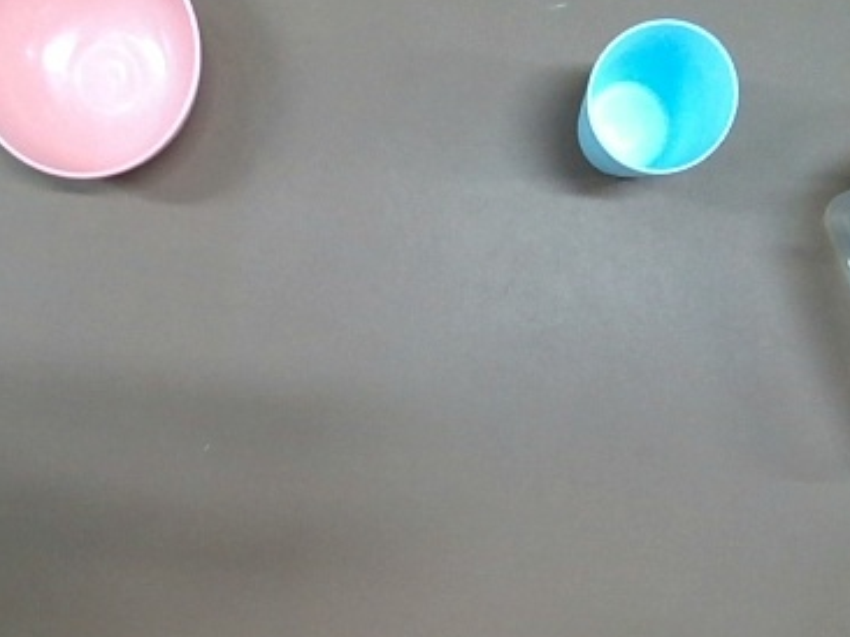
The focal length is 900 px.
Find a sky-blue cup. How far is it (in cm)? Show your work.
Pixel: (658, 110)
Edges: (658, 19), (658, 175)
Size in the image = 175 − 19 = 156 px
True size ≈ 8.6 cm
Depth = focal length × true size ÷ size in the image = 900 × 8.6 ÷ 156 = 49.6 cm
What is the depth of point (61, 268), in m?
0.556
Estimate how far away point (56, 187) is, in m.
0.549
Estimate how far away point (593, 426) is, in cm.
55.9
